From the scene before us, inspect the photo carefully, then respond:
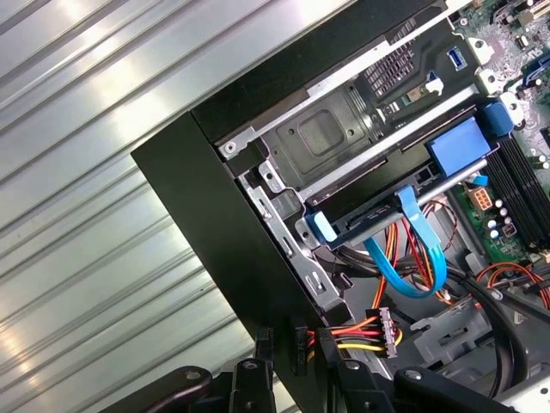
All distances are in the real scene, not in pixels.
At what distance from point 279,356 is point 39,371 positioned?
0.327m

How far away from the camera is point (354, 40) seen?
15.5cm

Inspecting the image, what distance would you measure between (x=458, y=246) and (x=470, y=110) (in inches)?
7.74

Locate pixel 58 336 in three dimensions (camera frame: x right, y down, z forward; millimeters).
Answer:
(-227, 132, 352)

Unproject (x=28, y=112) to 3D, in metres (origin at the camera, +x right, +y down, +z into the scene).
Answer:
(-0.242, -0.097, 0.331)

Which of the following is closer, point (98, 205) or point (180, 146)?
point (180, 146)

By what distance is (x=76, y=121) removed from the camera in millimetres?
332

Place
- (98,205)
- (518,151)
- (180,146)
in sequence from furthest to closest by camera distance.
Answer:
(98,205), (518,151), (180,146)

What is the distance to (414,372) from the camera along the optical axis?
4.04 inches

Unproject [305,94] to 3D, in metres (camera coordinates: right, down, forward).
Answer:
(0.015, -0.056, 0.163)

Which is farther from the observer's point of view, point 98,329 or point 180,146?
point 98,329

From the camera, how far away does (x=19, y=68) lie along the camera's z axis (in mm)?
325

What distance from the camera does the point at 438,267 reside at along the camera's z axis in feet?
0.562

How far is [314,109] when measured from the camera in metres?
0.323

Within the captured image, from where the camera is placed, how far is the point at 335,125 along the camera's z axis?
0.324 meters

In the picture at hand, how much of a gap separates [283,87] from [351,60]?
35 mm

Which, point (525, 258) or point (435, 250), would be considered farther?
point (525, 258)

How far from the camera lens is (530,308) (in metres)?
0.270

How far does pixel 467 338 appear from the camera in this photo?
0.934ft

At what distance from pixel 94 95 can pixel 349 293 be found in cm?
31.9

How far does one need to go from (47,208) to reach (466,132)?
370 mm

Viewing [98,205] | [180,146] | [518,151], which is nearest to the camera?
[180,146]

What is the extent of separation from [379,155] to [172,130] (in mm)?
105
